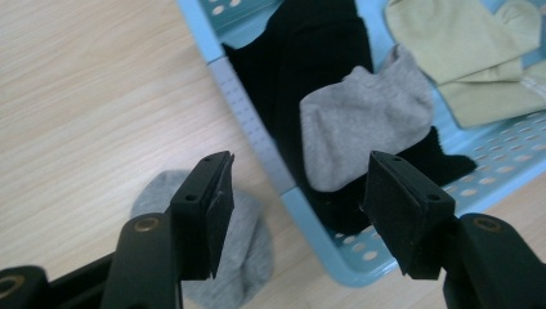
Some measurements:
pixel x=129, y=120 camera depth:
219 millimetres
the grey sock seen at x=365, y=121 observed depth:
225 millimetres
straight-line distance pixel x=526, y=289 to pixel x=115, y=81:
254 millimetres
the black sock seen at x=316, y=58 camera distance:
222 millimetres
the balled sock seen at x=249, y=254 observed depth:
209 millimetres
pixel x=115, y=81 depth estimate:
219 millimetres
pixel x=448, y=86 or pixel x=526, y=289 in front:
pixel x=526, y=289
